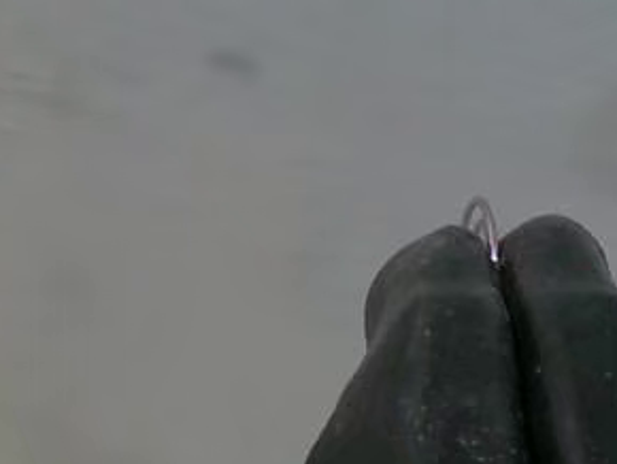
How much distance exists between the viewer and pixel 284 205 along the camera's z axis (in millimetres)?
297

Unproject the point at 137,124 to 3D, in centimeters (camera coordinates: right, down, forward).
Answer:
(-6.2, -3.9, 32.5)

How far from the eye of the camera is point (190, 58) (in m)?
0.303

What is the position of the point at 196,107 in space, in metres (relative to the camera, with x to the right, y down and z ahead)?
(-0.038, -0.043, 0.307)

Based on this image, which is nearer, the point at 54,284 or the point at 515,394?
the point at 515,394

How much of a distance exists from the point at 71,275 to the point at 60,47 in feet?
0.306

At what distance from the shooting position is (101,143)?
33.9 cm

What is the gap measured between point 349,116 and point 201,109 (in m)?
0.060

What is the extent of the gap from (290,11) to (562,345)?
0.731 feet

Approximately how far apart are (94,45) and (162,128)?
41mm

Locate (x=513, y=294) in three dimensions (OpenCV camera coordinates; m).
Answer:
(0.019, 0.006, 0.079)

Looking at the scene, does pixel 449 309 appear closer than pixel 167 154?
Yes

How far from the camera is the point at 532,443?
6.4 cm

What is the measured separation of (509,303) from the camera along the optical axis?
78mm

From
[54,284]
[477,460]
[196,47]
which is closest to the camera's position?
[477,460]

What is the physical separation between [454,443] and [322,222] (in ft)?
0.756

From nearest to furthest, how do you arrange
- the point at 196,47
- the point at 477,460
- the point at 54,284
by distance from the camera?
the point at 477,460, the point at 196,47, the point at 54,284

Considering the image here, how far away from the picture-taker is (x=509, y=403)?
6.5 cm

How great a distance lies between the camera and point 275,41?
0.921 ft

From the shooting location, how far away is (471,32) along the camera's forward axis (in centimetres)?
24.2

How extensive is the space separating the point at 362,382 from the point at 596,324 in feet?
0.065

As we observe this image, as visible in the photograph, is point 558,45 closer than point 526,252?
No

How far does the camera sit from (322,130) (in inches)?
11.02
